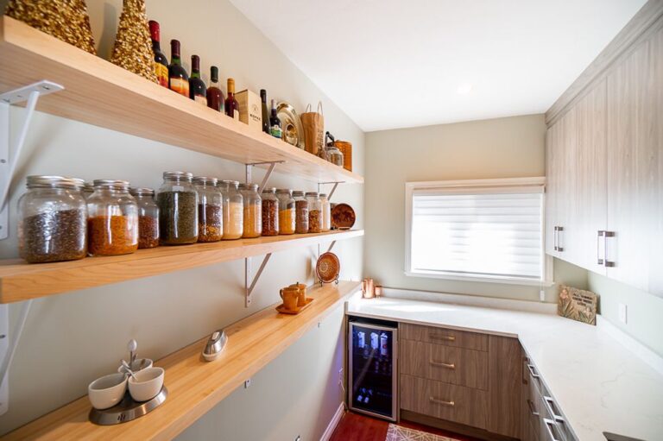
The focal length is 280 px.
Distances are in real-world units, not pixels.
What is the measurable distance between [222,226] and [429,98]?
81.8 inches

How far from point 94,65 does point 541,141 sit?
3.23 metres

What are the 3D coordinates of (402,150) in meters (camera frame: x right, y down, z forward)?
(0.79, -0.77, 3.11)

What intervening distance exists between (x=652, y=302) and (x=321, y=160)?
2156 millimetres

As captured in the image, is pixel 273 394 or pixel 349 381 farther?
pixel 349 381

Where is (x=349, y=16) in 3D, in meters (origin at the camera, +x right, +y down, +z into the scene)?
(0.09, -1.01, 1.40)

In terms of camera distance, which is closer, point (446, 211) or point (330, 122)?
point (330, 122)

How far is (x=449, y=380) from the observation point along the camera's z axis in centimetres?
230

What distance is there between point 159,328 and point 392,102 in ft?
7.59

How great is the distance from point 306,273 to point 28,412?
55.2 inches

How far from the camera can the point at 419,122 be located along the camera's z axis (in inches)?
115

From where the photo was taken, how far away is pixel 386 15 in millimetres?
1392

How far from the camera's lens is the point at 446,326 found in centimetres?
228

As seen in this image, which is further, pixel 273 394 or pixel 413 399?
pixel 413 399

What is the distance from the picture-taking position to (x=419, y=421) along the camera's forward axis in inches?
95.2

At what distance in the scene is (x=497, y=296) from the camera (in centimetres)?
275

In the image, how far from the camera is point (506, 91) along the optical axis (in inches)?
86.7

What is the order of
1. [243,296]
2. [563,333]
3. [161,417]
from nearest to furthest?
[161,417]
[243,296]
[563,333]

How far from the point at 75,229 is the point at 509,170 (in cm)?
315

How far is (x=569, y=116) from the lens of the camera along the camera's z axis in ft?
6.75

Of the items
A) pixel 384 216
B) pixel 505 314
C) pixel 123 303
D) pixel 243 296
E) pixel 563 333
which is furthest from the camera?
pixel 384 216

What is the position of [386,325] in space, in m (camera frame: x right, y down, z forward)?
(0.49, 0.94, 2.50)

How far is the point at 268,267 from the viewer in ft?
5.14
